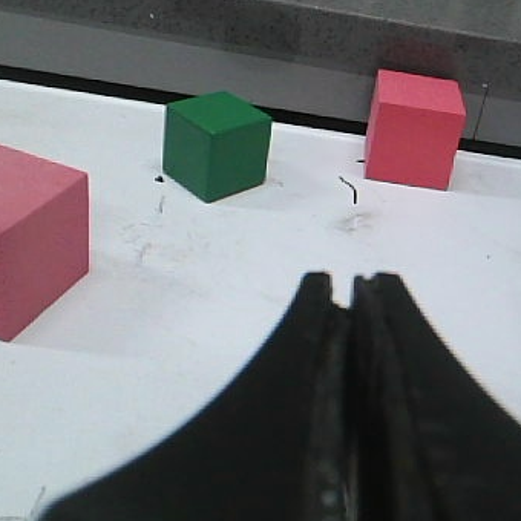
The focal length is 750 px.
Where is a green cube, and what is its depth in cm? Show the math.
Pixel: (216, 137)
Edges: (216, 92), (216, 198)
Apparent size = 198 - 92 = 106 px
Physical size ≈ 6.9 cm
Depth = focal length · physical size / apparent size = 750 · 6.9 / 106 = 48.8 cm
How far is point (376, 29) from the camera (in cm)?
54.5
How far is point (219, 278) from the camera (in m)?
0.401
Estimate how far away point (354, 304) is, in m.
0.119
